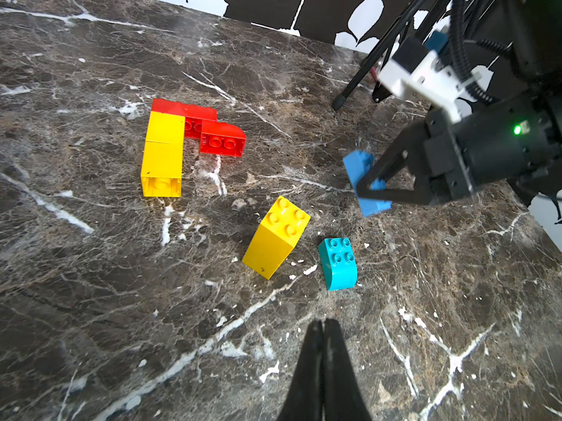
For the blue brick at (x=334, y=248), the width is 1.3 in.
